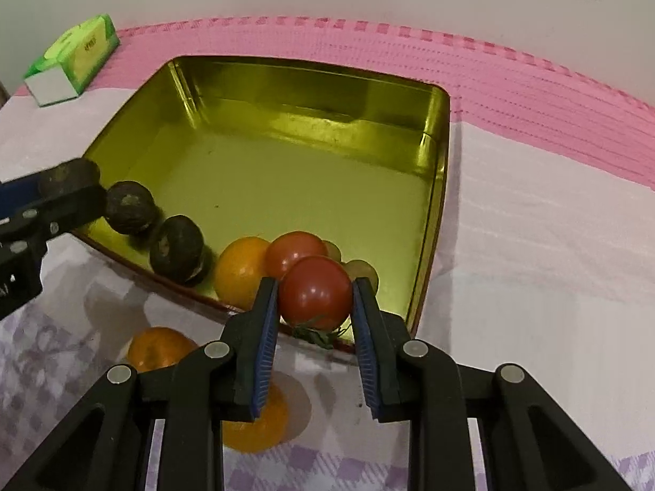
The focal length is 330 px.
Input: Please work out how wide the red tomato at (314,294) is.
A: 1.5cm
B: 4.3cm
C: 2.6cm
D: 0.9cm
Output: C
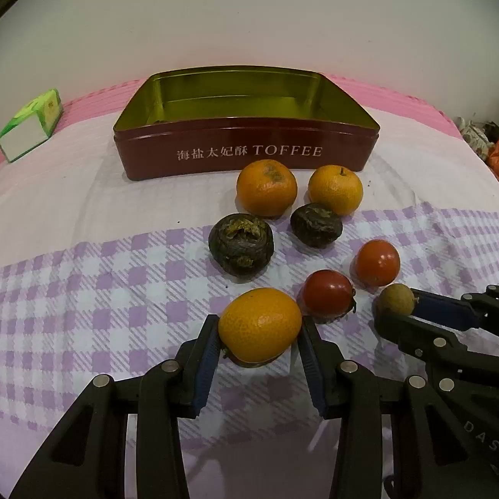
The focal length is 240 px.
Input: Please work out how wide the orange at (258,326) is.
A: 3.8cm
B: 7.7cm
Output: A
